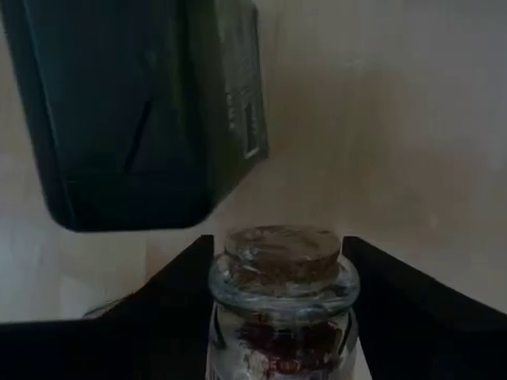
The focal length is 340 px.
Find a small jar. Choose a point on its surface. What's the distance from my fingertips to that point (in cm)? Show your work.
Where the fingertips would meet: pixel (285, 252), depth ≈ 11.0 cm
Small jar: pixel (283, 276), depth ≈ 7.4 cm
Forward = object depth − fingertip depth = 7.4 − 11.0 = -3.6 cm
Right of the fingertips ≈ -0.4 cm
Down from the fingertips ≈ -0.1 cm
Straight-line distance = √(forward² + right² + down²) = √((-3.6)² + (-0.4)² + (-0.1)²) = 3.6 cm
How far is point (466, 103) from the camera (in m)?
0.118
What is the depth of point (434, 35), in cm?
11.5
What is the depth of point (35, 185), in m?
0.157
